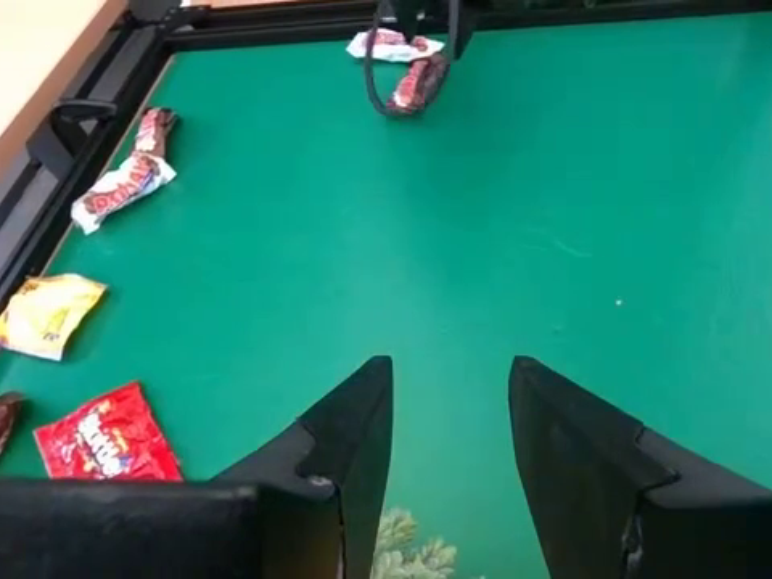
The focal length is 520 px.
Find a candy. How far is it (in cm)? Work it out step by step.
Position in the image: (52, 303)
Opposite edges: (19, 351), (68, 275)
Span in the image = √((68 − 19)² + (351 − 275)²) = 90 px
Actual span ≈ 7.1 cm
Distance from the camera = focal length × actual span / span in the image = 520 × 7.1 / 90 = 41.0 cm
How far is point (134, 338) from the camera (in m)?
0.40
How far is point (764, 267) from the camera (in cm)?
37.1
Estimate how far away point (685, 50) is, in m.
0.53
